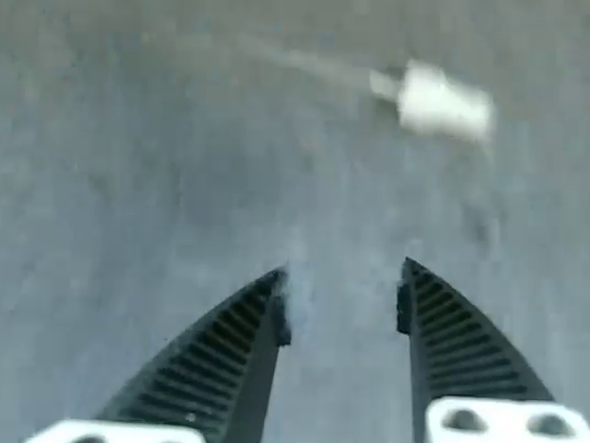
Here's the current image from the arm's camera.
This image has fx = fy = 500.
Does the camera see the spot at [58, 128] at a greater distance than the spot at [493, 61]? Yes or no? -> yes
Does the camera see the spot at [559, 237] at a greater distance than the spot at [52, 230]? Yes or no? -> no
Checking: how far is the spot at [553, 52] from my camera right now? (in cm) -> 21.8 centimetres
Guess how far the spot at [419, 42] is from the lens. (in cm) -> 23.3 centimetres
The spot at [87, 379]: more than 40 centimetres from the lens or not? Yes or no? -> no
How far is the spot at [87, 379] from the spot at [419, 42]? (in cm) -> 22.0 centimetres
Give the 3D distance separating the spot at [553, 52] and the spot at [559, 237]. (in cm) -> 8.4 centimetres
